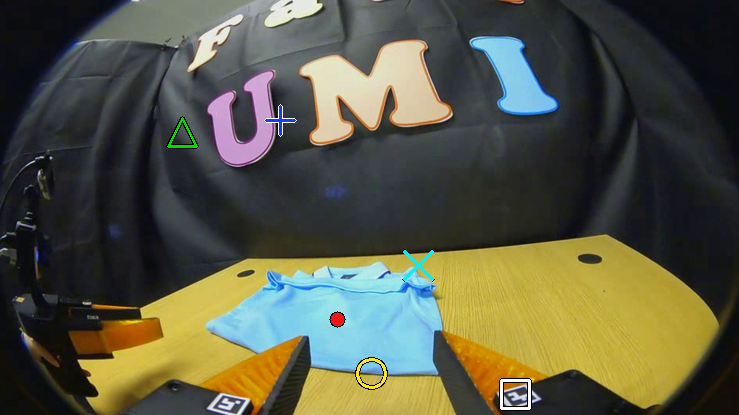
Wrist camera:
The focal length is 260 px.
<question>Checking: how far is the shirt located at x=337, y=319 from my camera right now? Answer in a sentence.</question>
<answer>Its depth is about 336mm.</answer>
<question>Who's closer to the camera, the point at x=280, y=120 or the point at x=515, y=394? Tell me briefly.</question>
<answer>the point at x=515, y=394</answer>
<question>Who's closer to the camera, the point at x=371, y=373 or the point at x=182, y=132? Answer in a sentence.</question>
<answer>I'd say the point at x=371, y=373.</answer>
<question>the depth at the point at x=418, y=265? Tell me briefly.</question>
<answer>Roughly 517mm from the viewpoint.</answer>
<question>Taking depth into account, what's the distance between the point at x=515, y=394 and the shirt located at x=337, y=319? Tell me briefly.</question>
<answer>Roughly 320mm in a straight line.</answer>
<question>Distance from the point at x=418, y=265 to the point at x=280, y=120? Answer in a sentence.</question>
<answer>I'd say 563mm.</answer>
